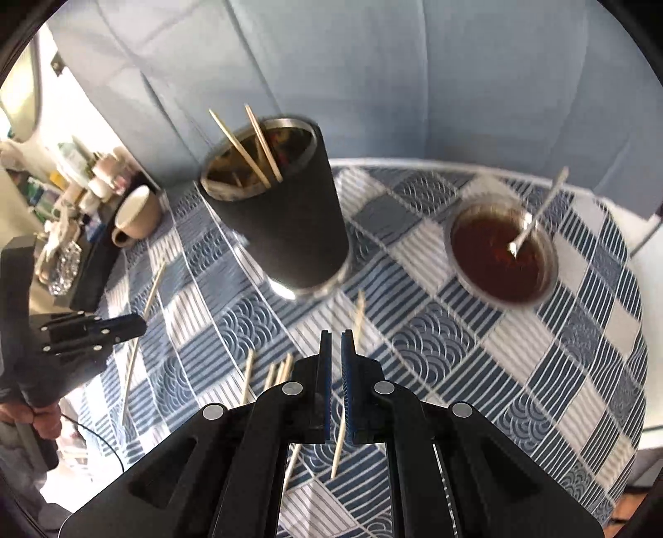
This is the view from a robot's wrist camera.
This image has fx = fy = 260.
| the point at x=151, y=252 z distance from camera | 15.4 inches |
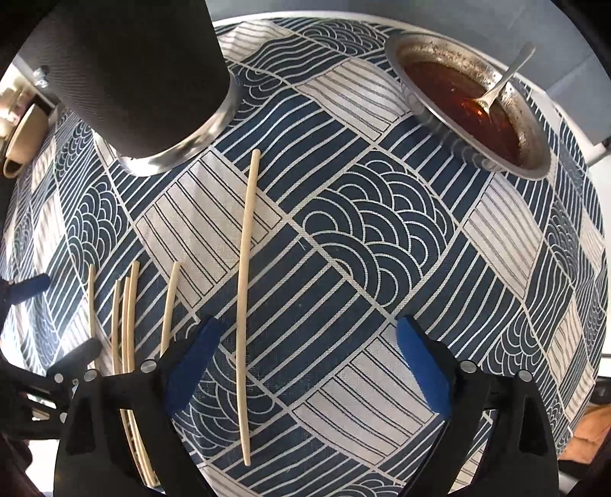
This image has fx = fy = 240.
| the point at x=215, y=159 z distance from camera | 5.2 inches |
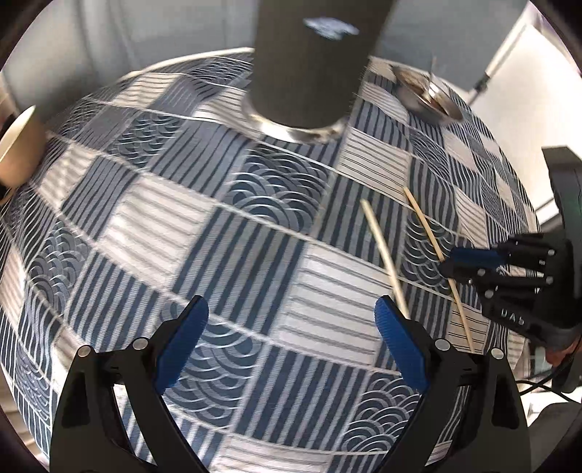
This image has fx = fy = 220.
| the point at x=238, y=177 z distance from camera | 6.9 inches |
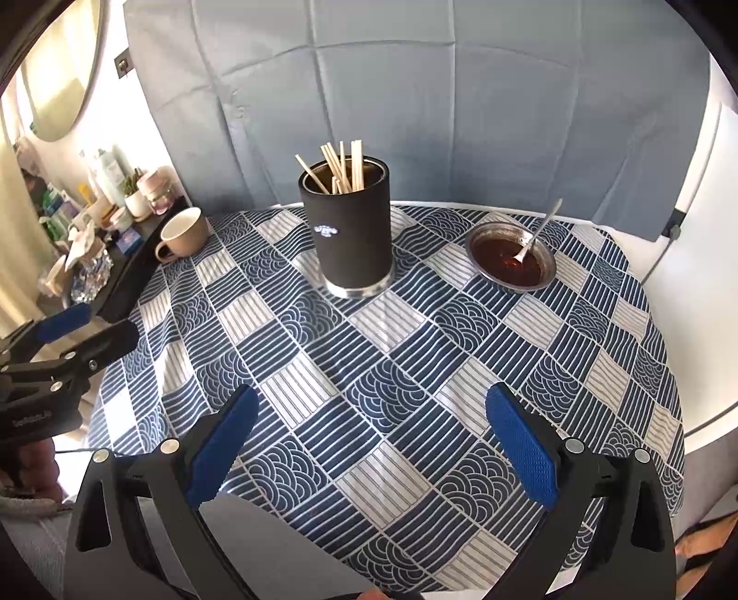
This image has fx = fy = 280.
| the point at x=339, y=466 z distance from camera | 10.6 inches |
